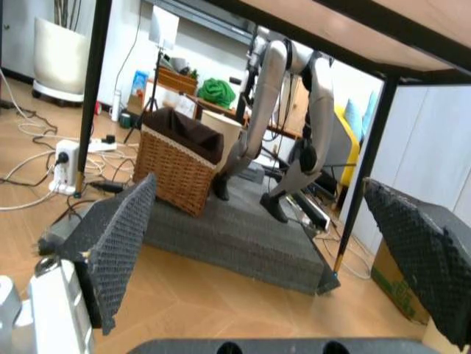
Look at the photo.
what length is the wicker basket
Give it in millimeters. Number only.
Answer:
294
